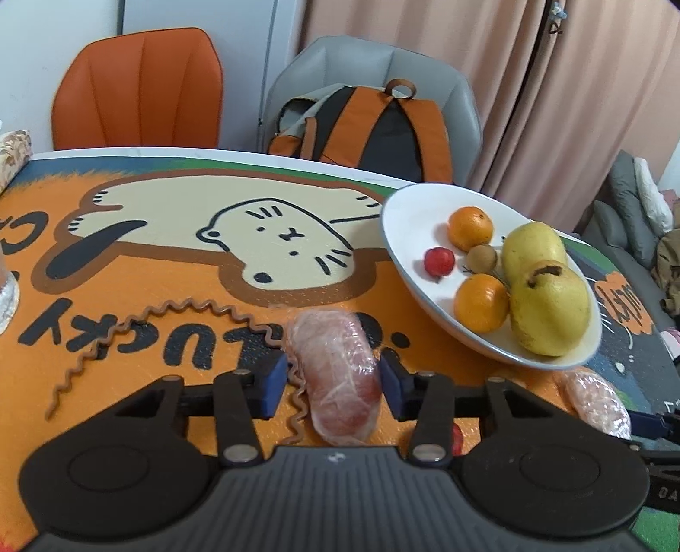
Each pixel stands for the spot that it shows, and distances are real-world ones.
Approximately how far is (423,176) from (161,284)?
0.512m

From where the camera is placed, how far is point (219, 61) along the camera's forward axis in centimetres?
67.3

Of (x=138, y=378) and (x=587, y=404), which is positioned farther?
(x=587, y=404)

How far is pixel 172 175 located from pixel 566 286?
0.360m

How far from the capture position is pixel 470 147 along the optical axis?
623mm

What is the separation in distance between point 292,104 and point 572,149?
5.134 feet

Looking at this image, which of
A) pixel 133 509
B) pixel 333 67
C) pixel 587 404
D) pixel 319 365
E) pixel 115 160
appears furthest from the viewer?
pixel 333 67

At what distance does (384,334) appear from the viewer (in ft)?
0.668

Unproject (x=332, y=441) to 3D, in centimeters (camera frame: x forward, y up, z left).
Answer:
(13.3, -7.5, 0.3)

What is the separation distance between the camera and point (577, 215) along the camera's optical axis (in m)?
1.626

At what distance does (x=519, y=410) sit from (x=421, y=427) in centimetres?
3.5

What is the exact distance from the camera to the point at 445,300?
9.01 inches

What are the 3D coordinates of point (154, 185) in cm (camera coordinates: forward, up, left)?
(27.7, 9.2, 18.7)

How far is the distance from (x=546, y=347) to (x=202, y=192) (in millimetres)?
310

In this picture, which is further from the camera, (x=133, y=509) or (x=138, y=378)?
(x=138, y=378)

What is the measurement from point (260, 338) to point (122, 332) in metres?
0.088

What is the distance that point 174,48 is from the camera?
61.5 cm

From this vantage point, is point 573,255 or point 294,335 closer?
point 294,335

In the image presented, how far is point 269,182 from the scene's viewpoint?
0.315 meters

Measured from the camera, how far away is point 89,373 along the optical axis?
135 mm

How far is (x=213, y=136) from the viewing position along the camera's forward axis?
2.473ft

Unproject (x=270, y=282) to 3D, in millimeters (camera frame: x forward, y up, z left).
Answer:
(216, -4, 47)

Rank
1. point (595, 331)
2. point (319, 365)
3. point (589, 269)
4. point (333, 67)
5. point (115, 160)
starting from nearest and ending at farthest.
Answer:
point (319, 365)
point (595, 331)
point (115, 160)
point (589, 269)
point (333, 67)
